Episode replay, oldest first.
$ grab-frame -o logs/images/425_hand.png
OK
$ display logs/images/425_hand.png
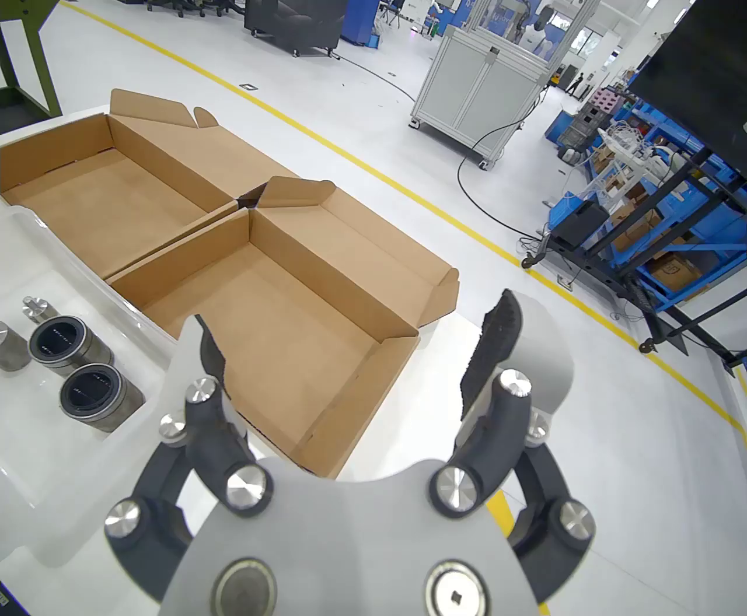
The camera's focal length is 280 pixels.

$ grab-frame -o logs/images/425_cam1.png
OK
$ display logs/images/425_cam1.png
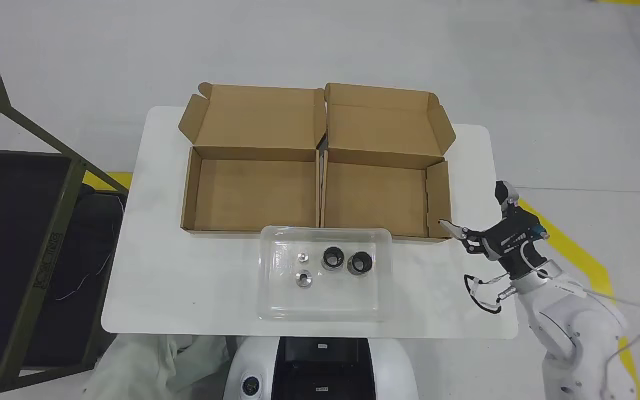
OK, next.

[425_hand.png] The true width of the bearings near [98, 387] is 6.5cm.
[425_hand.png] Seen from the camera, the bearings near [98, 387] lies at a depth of 25.7cm.
